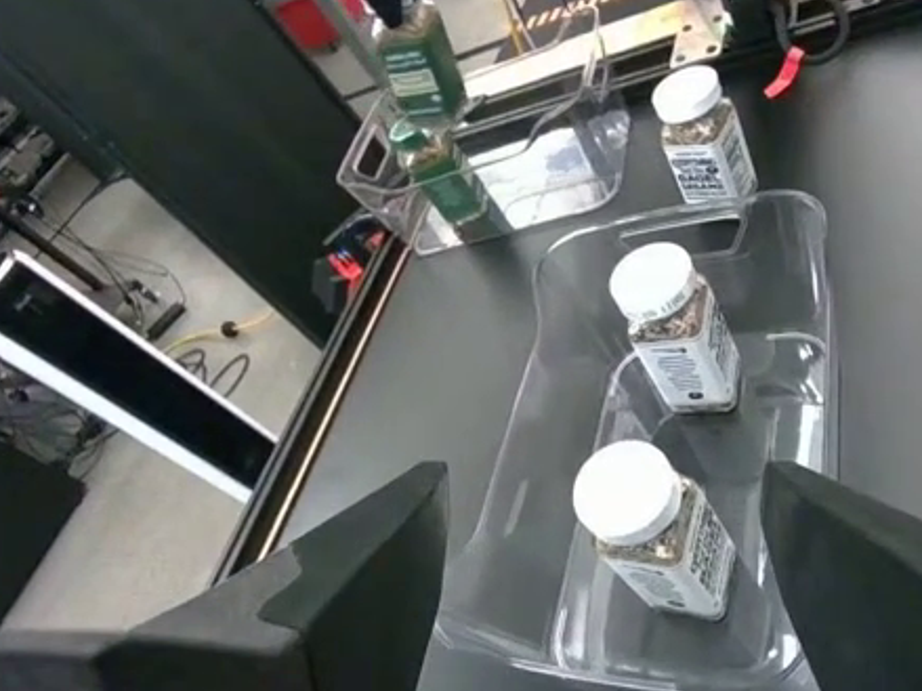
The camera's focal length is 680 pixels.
[request] To put a marker next to the white-lidded jar near (650, 519) on the side nearest the green-lidded spice jar near (429, 156), should it go on the right or left of the white-lidded jar near (650, 519) in the photo?
[reply] left
[request] If a sheet slid horizontally across the camera's lens and covered the white-lidded jar near (650, 519) before the green-lidded spice jar near (429, 156), which side did it come in from, left or right?
[reply] right
[request] Would the white-lidded jar near (650, 519) lead if the green-lidded spice jar near (429, 156) and the white-lidded jar near (650, 519) got reeled in toward the camera together?
[reply] yes
[request] Starting at the camera, which would the arm touch after the longer straight move, the white-lidded jar near (650, 519) or the green-lidded spice jar near (429, 156)?
[reply] the green-lidded spice jar
[request] If this image loads line by line from the bottom up, which of the green-lidded spice jar near (429, 156) or the white-lidded jar near (650, 519) appears on screen first?
[reply] the white-lidded jar
